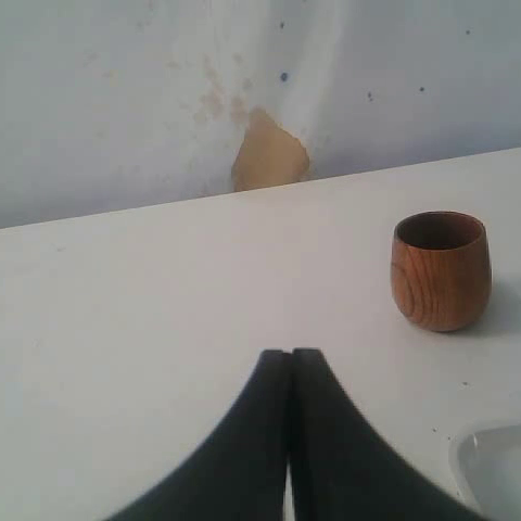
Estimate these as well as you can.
Question: Is the wooden cup at x=441, y=271 less than 10 cm wide from edge to edge?
Answer: Yep.

Question: Say right or left: which way should the wooden cup at x=441, y=271 move to be centred horizontally in this photo?
Answer: Left.

Question: To drag the tray at x=468, y=455 across to the wooden cup at x=441, y=271, does it go up or down in the image?
Answer: Up.

Question: Which horizontal direction must the tray at x=468, y=455 itself travel to be centred in the picture?
Answer: Left.

